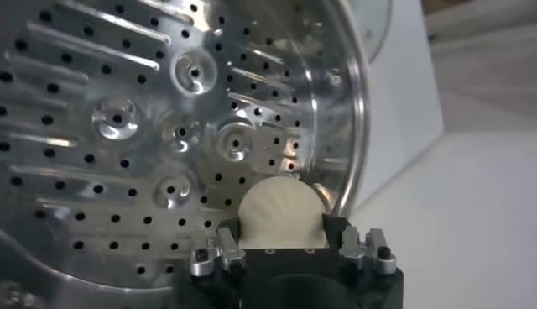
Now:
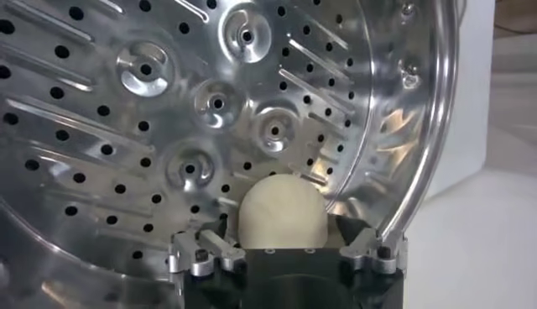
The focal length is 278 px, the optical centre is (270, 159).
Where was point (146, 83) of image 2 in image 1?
[119, 129]
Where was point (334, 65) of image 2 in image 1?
[274, 79]
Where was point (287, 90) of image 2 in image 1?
[238, 108]
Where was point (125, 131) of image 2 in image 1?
[110, 171]
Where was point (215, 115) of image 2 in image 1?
[181, 142]
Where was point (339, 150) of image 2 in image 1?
[295, 147]
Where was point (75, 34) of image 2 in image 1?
[54, 104]
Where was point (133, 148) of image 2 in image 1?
[120, 183]
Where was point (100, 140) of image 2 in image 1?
[91, 182]
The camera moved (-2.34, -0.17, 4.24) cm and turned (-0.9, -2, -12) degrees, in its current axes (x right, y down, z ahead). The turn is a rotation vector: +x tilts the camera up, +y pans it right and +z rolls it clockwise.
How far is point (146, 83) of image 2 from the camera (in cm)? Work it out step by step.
Match in image 1: (119, 129)
Lens distortion: small
With the camera's turn undone = (119, 129) rotated by (0.9, 2, 12) degrees = (141, 96)
Parallax in y = 96 - 83 = 13 px
Pixels from centre = 96 - 159 = -63 px
Depth = (focal length · move down - pixels from centre · move ahead) / parallax = (278 · (-0.17) - (-63) · 4.24) / 13 = (-47.26 - (-267.12)) / 13 = 219.86 / 13 = 16.9 cm
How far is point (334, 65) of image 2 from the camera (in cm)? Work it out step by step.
Match in image 1: (274, 79)
Lens distortion: small
With the camera's turn undone = (274, 79) rotated by (0.9, 2, 12) degrees = (301, 78)
Parallax in x = 301 - 334 = -33 px
Pixels from centre = 301 - 270 = 31 px
Depth = (focal length · move right - pixels from centre · move ahead) / parallax = (278 · (-2.34) - 31 · 4.24) / (-33) = (-650.52 - 131.44) / (-33) = -781.96 / (-33) = 23.7 cm
